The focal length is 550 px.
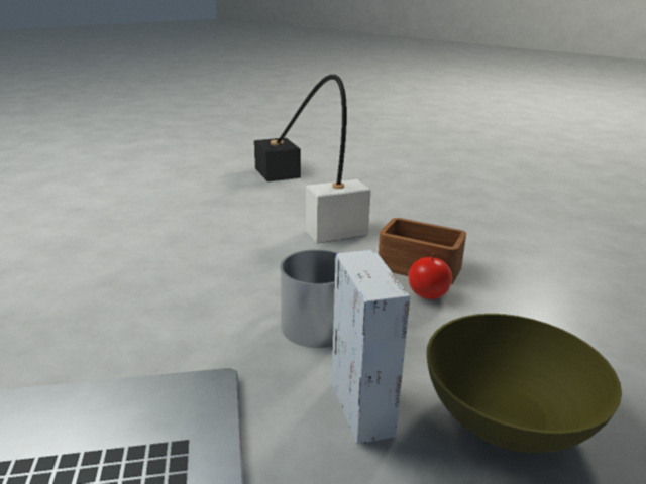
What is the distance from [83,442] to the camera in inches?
19.72

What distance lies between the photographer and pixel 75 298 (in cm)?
74.2

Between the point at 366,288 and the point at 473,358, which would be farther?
the point at 473,358

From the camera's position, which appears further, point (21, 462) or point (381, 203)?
point (381, 203)

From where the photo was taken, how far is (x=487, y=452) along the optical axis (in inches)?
20.25

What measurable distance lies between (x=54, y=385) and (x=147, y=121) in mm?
1214

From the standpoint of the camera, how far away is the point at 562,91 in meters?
2.226

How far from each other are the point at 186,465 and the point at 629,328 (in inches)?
22.38

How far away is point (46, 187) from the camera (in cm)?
112.6

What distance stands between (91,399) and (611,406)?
498 millimetres

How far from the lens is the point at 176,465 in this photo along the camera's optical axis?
47.8 centimetres

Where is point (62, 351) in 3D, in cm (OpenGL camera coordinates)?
(-30.6, -12.8, -63.9)

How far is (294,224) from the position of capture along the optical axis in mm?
980

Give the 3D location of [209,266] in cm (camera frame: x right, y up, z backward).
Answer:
(-17.3, -3.8, -83.1)

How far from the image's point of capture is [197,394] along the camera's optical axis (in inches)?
22.05

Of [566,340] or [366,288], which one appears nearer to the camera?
[366,288]

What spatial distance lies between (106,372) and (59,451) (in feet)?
0.406
